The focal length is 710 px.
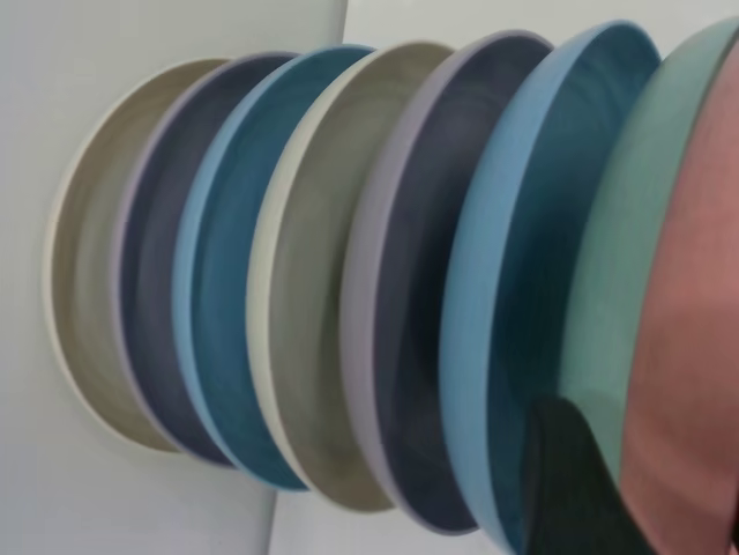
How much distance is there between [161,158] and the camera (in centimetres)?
26.7

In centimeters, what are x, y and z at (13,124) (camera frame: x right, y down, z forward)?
(-13.7, -6.1, 27.0)

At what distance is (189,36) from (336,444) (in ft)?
0.655

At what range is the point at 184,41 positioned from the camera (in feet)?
1.080

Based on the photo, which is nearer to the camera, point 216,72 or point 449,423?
point 449,423

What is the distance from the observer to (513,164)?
187 millimetres

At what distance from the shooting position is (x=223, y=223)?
0.830 ft

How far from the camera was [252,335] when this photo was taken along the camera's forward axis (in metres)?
0.234

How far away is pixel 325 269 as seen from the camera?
0.844ft

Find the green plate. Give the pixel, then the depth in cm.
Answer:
(624, 266), 17.8 cm

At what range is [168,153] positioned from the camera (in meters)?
0.268

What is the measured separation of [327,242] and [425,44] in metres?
0.082

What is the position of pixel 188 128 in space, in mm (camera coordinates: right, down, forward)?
(-72, -60, 272)

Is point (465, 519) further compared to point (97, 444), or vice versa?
point (97, 444)

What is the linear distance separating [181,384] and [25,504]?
3.39 inches

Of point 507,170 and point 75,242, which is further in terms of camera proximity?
point 75,242

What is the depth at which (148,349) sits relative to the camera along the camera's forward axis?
27.5cm
